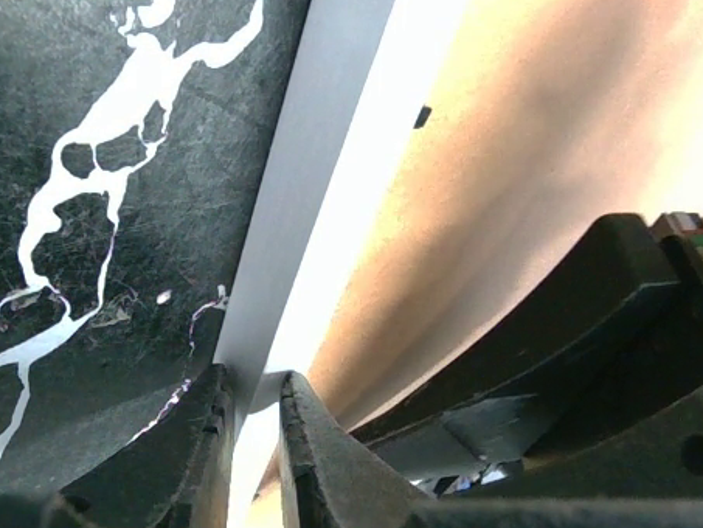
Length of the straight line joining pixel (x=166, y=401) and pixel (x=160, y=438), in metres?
0.055
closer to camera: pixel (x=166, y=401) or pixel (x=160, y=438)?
pixel (x=160, y=438)
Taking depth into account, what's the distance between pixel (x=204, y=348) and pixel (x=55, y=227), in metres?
0.058
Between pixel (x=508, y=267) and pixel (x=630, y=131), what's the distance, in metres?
0.051
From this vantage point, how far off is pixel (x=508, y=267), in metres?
0.218
